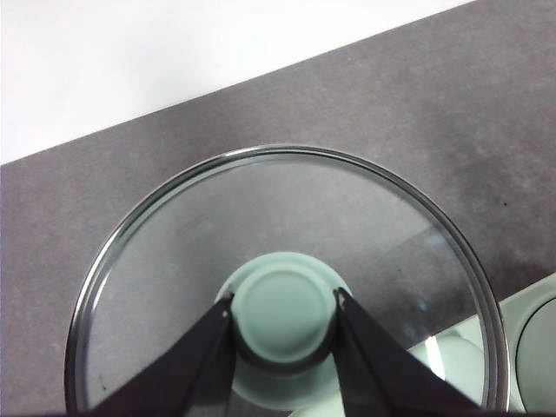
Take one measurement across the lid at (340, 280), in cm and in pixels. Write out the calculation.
True size ≈ 15.8 cm
Endpoints: (86, 280), (486, 280)
Size in the image = 486 - 86 = 400 px
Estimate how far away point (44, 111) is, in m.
0.43
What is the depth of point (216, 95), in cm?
51.4
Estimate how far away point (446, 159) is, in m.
0.47
